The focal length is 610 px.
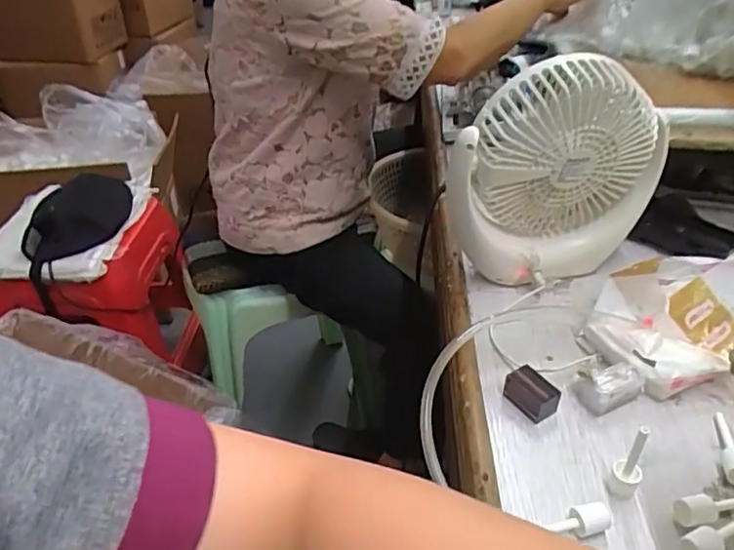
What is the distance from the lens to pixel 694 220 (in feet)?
2.20

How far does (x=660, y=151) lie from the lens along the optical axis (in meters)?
0.56

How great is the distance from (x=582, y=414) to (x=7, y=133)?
152.9 centimetres

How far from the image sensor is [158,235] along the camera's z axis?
1.34 meters

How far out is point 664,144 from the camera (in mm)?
554

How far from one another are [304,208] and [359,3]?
32.5 cm

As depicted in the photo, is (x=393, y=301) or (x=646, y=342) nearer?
(x=646, y=342)

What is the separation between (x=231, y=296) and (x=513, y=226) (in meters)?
0.62

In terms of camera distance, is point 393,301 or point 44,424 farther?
point 393,301

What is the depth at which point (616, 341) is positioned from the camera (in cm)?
50.4

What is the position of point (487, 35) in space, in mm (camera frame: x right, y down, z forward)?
(154, -306, 776)

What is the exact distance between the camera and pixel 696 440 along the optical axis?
46.1 centimetres

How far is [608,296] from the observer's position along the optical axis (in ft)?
1.80

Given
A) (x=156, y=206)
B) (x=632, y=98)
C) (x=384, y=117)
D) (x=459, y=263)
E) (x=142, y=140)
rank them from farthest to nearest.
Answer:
(x=384, y=117) → (x=142, y=140) → (x=156, y=206) → (x=459, y=263) → (x=632, y=98)

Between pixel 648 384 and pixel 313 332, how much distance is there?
3.781 ft

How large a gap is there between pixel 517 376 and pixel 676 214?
1.082 ft

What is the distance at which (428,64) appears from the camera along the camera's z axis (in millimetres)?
772

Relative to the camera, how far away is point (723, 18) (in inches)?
28.82

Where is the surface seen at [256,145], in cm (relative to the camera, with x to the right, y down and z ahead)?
(-16.8, -19.6, 92.0)

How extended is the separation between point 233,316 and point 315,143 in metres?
0.36

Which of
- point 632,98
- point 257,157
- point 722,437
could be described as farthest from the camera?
point 257,157

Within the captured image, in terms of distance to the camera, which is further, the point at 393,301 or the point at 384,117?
the point at 384,117

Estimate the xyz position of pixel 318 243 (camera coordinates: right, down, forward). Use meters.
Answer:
(-0.077, -0.050, 0.962)
